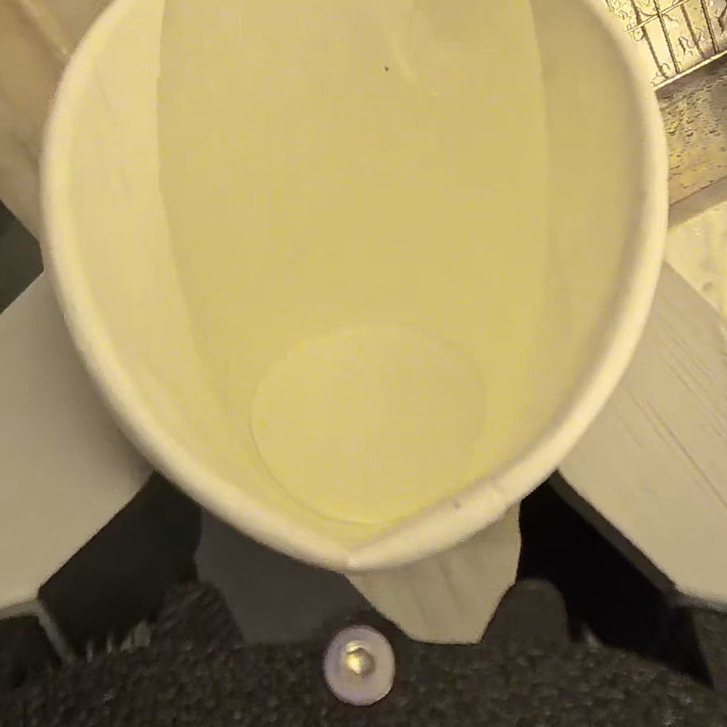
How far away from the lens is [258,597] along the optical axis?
4.895 feet

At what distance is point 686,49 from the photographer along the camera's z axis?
1.423 ft

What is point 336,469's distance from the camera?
0.137 meters

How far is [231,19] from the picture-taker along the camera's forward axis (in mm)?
102

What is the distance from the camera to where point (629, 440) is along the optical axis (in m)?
0.078

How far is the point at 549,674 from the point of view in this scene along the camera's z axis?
0.057 m

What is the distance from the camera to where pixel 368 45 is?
110 millimetres

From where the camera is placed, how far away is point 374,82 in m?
0.114

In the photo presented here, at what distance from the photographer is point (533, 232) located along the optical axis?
109 millimetres
